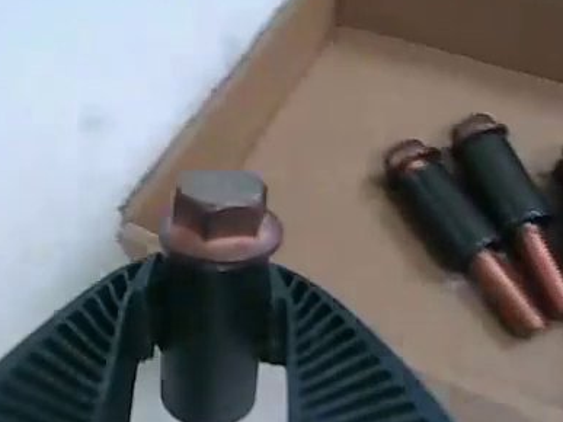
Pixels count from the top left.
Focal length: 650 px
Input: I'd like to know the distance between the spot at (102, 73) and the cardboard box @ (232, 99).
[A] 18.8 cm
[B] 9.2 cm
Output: B
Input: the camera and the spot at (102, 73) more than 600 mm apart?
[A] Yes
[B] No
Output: B
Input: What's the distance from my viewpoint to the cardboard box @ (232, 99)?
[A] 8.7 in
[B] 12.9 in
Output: A
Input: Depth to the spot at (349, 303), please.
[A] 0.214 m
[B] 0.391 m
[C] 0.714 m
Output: A
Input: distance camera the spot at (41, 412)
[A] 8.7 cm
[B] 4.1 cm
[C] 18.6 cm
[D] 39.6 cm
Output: A
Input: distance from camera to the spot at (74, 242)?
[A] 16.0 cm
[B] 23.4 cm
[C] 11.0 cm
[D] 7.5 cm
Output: B
